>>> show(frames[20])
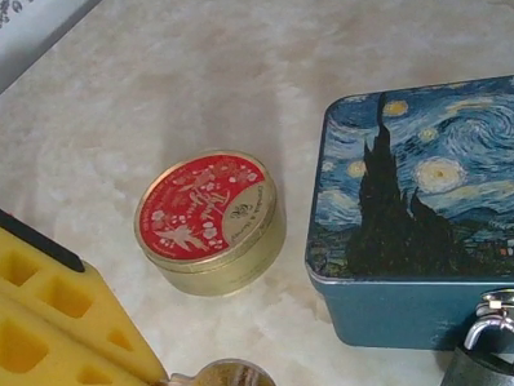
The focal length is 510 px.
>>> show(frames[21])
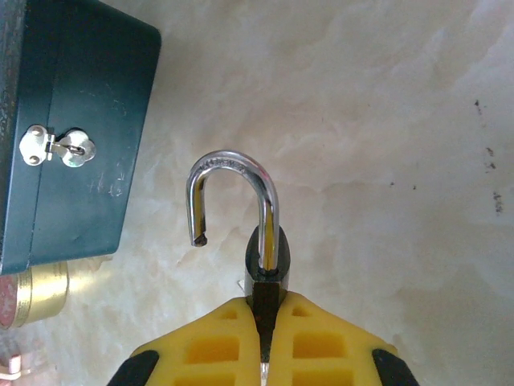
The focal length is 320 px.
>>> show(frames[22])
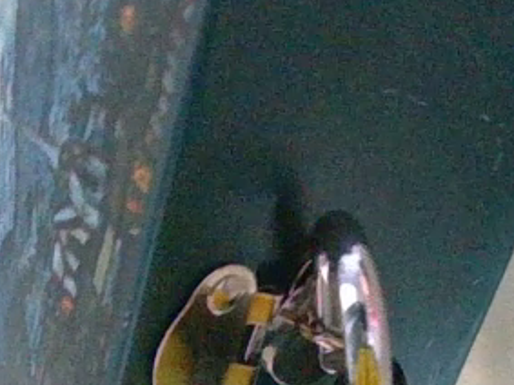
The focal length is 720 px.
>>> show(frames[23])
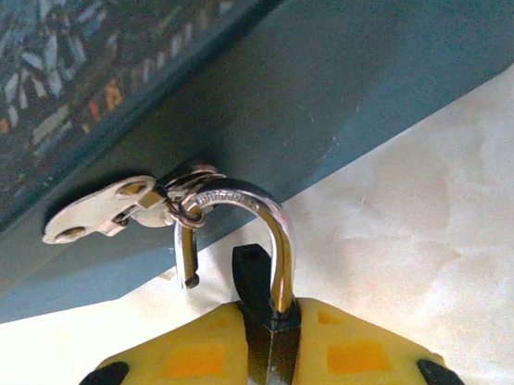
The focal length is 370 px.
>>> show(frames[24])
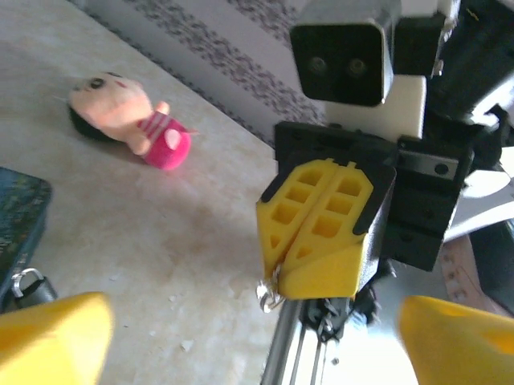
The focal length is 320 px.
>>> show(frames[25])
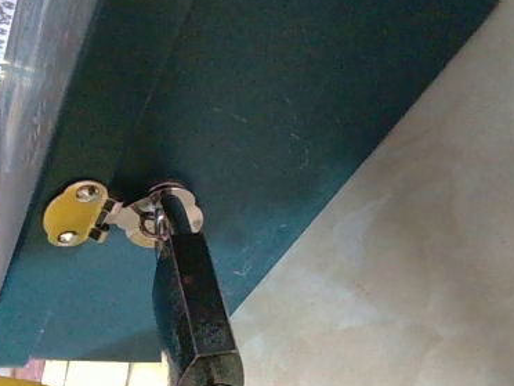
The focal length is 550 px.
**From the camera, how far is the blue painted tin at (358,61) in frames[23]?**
58 millimetres.

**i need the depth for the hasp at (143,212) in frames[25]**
125 millimetres.

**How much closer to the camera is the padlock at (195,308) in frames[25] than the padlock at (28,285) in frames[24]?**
205 millimetres.

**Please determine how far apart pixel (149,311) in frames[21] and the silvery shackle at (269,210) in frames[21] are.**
174 millimetres.

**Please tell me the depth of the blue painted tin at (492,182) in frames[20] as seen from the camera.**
240 millimetres.

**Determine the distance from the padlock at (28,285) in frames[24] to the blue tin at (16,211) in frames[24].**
73 millimetres.

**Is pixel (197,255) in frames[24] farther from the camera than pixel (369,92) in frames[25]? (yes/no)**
Yes.

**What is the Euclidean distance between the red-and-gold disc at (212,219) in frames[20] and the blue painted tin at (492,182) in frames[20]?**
163 millimetres.

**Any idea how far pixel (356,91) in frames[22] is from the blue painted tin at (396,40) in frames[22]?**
8 millimetres.

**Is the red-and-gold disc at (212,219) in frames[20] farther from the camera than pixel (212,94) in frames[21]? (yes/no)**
Yes.

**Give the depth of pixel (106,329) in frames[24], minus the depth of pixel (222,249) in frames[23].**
-30 millimetres.

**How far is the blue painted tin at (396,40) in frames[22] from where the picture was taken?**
85 millimetres.

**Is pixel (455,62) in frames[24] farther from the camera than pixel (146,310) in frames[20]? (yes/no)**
No.

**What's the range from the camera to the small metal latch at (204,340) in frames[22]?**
88 millimetres.

